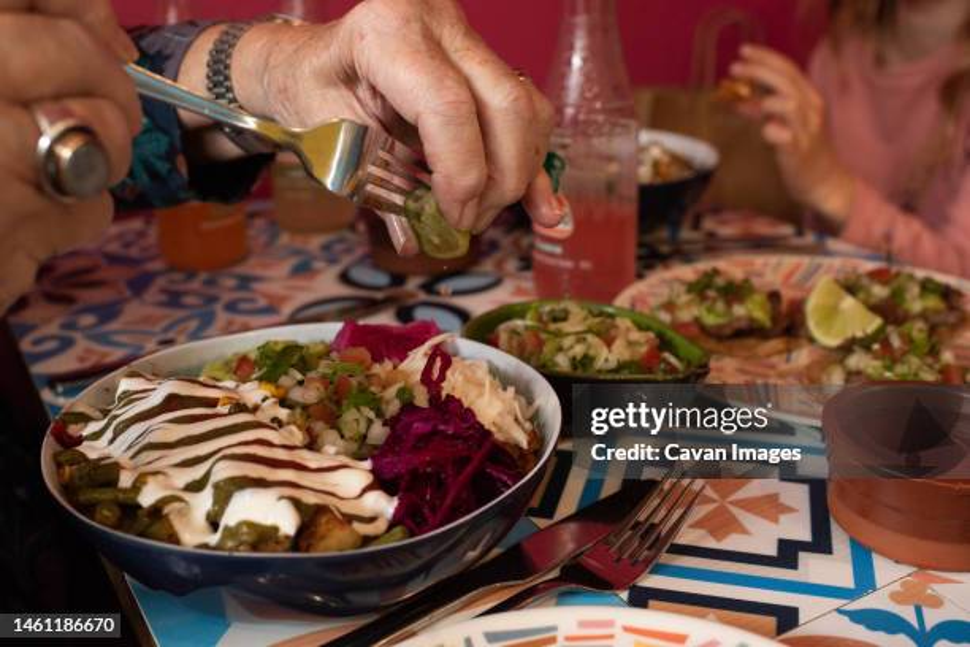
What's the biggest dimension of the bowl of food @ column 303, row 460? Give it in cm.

20.3 cm.

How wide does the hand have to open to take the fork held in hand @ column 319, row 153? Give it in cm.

2.6 cm.

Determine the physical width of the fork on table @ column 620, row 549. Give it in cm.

2.2 cm.

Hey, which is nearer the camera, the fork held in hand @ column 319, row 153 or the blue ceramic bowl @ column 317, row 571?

The blue ceramic bowl.

